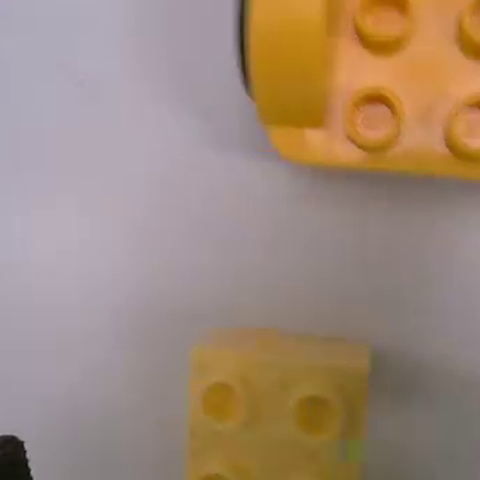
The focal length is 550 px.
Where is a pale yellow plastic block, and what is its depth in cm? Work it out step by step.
Pixel: (276, 401)
Edge pixels: (188, 445), (361, 459)
Size in pixels = sqrt((361 - 188)**2 + (459 - 445)**2) = 174 px
Real size ~ 3.0 cm
Depth = focal length * real size / size in pixels = 550 * 3.0 / 174 = 9.5 cm
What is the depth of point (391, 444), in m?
0.113
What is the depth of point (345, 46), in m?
0.085
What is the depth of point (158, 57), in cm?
11.5
